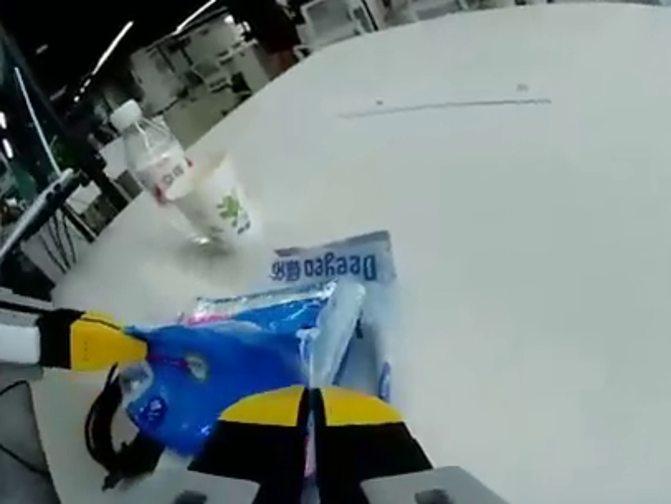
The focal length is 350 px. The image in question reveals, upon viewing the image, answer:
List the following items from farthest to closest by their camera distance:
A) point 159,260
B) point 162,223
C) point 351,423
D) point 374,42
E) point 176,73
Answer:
point 176,73 → point 374,42 → point 162,223 → point 159,260 → point 351,423

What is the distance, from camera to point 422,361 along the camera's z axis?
180 millimetres

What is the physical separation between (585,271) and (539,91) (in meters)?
0.259

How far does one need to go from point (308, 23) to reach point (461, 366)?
9.320ft

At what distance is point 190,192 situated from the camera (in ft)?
0.932

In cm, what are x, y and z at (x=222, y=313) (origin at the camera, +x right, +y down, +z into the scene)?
(-6.9, 3.8, 20.6)

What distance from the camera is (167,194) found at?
0.303 metres

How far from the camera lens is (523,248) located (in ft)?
0.657

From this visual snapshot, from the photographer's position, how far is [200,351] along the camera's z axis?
178mm

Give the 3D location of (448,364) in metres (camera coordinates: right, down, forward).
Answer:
(0.061, 0.060, 0.172)

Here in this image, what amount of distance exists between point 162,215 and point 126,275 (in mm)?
133

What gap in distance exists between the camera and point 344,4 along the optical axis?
88.27 inches

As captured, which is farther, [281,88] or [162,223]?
[281,88]

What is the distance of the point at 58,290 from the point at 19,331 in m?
0.541

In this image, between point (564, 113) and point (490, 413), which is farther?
point (564, 113)

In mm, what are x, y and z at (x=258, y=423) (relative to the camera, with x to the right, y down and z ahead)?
(-19, 45, 81)

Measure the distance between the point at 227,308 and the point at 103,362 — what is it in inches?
3.35

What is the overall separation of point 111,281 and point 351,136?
385 mm

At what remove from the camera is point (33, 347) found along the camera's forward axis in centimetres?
12.8

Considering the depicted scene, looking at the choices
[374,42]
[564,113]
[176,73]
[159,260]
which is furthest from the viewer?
[176,73]

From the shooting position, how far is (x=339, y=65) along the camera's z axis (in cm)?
73.6

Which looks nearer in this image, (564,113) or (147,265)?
(564,113)

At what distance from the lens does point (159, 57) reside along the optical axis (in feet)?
14.653
